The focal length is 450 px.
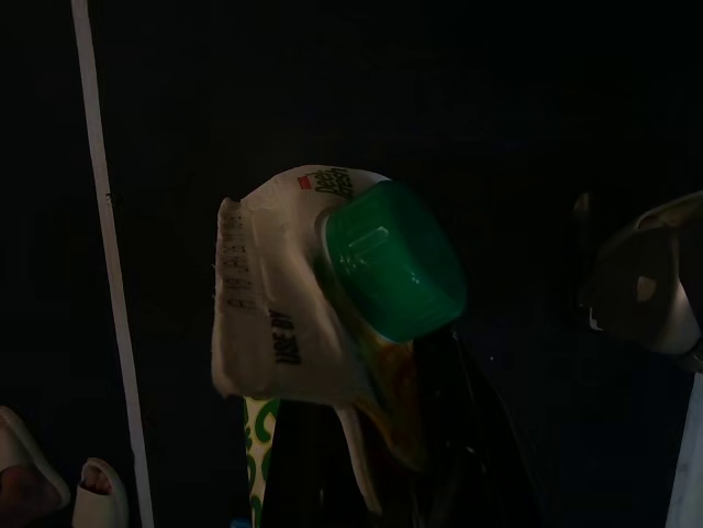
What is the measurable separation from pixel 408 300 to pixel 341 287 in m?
0.010

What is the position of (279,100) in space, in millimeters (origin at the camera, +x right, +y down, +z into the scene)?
(-73, -157, 438)

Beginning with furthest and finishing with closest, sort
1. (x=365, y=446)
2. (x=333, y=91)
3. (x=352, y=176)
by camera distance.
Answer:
(x=333, y=91) > (x=352, y=176) > (x=365, y=446)

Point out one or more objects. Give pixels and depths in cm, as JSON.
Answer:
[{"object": "crumpled white pouch", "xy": [279, 297], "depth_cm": 6.6}, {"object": "green cap", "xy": [393, 261], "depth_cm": 6.5}]

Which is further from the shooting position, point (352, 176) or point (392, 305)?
point (352, 176)

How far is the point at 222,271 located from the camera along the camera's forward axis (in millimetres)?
70

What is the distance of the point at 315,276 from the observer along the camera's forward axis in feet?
0.228

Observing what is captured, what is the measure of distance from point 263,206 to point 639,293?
0.267 m

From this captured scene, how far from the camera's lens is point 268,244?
75 mm

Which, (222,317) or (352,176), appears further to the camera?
(352,176)

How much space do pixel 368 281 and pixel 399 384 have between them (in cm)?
1.7

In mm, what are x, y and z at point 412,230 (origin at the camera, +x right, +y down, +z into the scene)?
(9, -5, 68)

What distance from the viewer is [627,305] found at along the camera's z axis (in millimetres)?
280

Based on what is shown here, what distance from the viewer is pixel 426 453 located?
0.066 metres

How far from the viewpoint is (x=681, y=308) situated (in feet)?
0.767

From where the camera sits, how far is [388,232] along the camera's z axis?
66 mm

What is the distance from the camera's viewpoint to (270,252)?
7.3 cm
